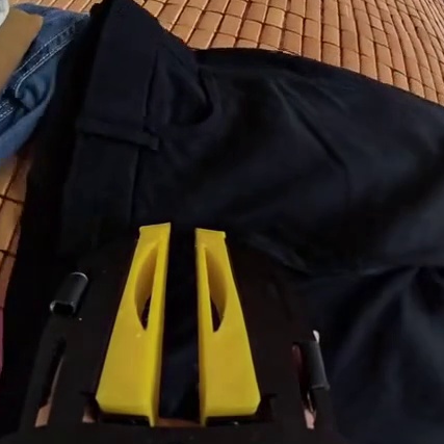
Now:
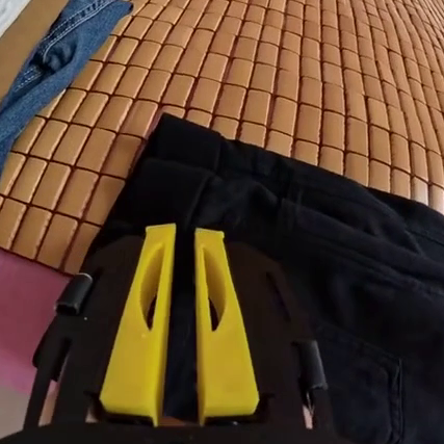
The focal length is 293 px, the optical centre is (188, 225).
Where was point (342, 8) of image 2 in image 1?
[345, 22]
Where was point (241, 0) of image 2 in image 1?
[236, 14]
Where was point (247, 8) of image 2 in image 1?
[242, 23]
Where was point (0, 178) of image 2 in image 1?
out of view
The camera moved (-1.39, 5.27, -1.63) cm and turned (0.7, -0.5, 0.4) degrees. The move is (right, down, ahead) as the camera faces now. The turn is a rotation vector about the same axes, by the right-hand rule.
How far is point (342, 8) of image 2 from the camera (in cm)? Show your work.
Match in image 1: (345, 22)
Lens distortion: too large to triangulate
Depth ≈ 41.2 cm
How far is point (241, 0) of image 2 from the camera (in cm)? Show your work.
Match in image 1: (236, 14)
Lens distortion: too large to triangulate
Depth ≈ 39.7 cm
